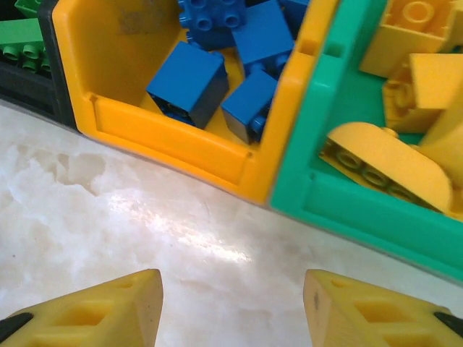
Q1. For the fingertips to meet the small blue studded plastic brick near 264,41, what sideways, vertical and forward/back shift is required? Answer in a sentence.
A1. For the jaws to reach the small blue studded plastic brick near 264,41, they need to travel 1.9 cm right, 7.2 cm up and 11.4 cm forward.

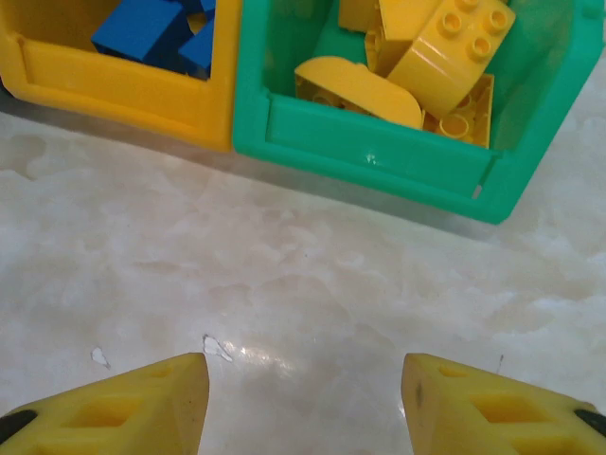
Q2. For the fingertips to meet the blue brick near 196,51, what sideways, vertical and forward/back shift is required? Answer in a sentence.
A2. For the jaws to reach the blue brick near 196,51, they need to travel 5.2 cm left, 7.3 cm up and 13.2 cm forward.

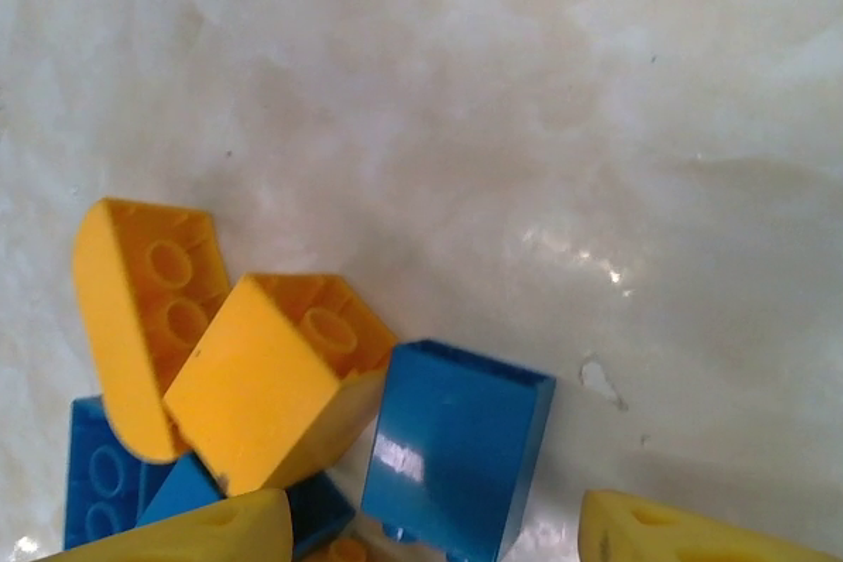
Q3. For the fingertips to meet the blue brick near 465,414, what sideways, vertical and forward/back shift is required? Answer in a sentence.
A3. For the jaws to reach the blue brick near 465,414, they need to travel 0.6 cm right, 0.7 cm up and 2.0 cm forward.

